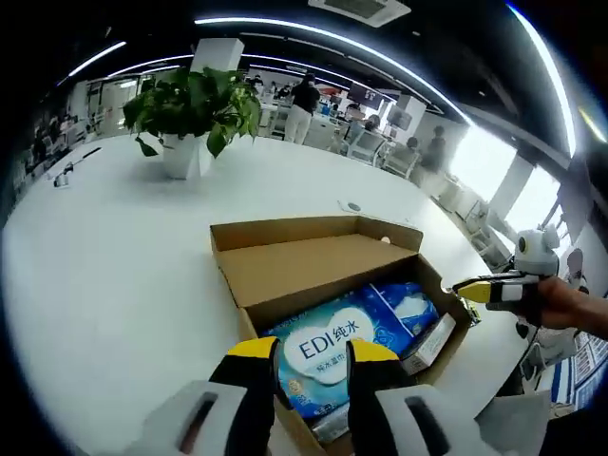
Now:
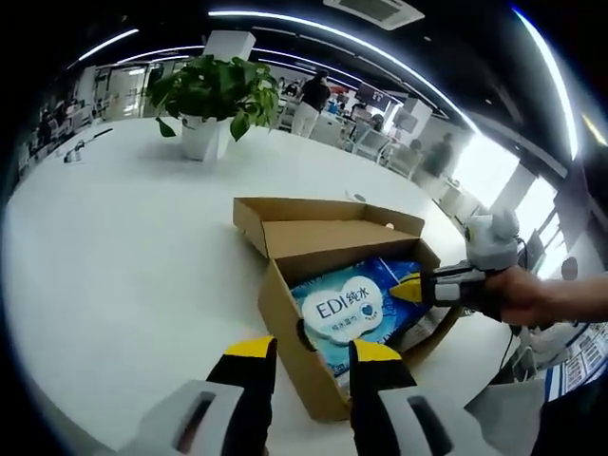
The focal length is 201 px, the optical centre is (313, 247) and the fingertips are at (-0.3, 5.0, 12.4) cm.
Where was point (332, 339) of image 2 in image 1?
[318, 380]
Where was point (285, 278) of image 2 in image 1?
[256, 324]
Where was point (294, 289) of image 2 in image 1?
[274, 329]
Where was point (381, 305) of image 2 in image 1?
[373, 338]
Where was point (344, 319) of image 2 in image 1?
[330, 358]
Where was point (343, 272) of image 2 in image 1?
[329, 305]
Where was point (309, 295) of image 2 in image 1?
[291, 334]
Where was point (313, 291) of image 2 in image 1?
[295, 329]
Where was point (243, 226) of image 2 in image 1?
[216, 262]
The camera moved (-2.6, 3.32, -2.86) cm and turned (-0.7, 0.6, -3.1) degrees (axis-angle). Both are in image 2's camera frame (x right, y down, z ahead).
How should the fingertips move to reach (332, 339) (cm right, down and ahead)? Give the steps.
In image 1: (318, 380)
Lens distortion: too large to triangulate
Depth by eye ≈ 20.0 cm
Right of the camera ≈ 2.1 cm
Down from the camera ≈ 10.0 cm
Offset = (right, down, depth) - fingertips = (2.1, 10.0, 20.0) - (-0.3, 5.0, 12.4) = (2.4, 5.0, 7.6) cm
Between the fingers? no
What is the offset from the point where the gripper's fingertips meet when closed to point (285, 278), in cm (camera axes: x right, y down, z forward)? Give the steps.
In image 1: (256, 324)
Lens distortion: too large to triangulate
Depth by eye ≈ 21.2 cm
Right of the camera = (x - centre x) · depth / focal length = (285 - 313) · 21.2 / 201 = -3.0 cm
Down from the camera = (y - centre y) · depth / focal length = (278 - 247) · 21.2 / 201 = 3.3 cm
Offset = (right, down, depth) - fingertips = (-3.0, 3.3, 21.2) - (-0.3, 5.0, 12.4) = (-2.7, -1.7, 8.8) cm
Between the fingers? no
